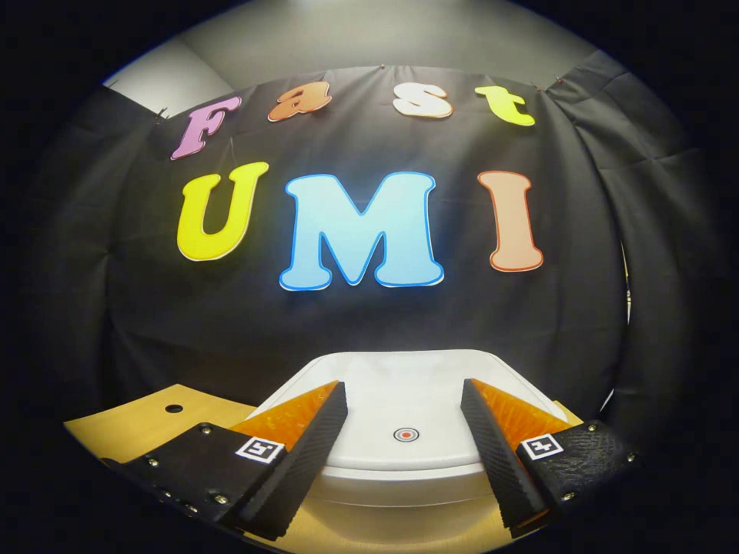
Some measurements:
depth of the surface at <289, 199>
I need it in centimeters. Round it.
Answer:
53
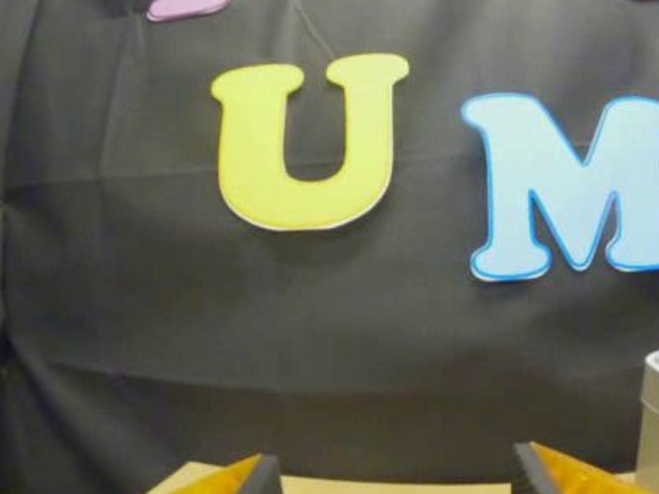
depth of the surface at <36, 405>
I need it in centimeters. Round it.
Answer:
89
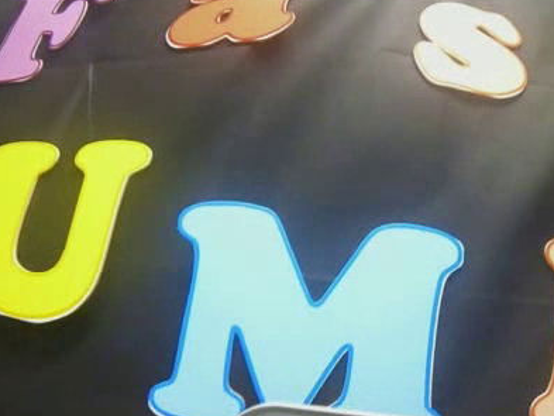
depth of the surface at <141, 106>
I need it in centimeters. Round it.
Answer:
63
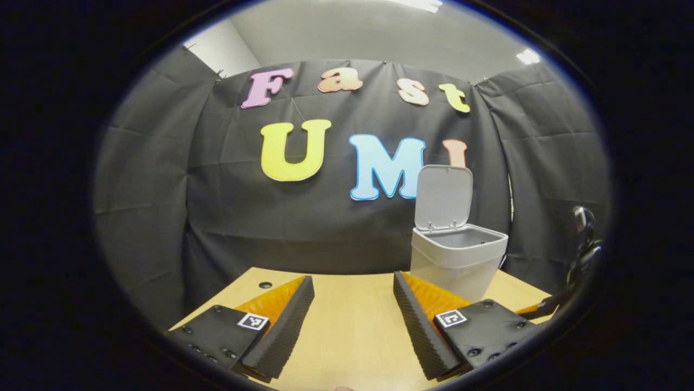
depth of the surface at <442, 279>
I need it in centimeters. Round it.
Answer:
29
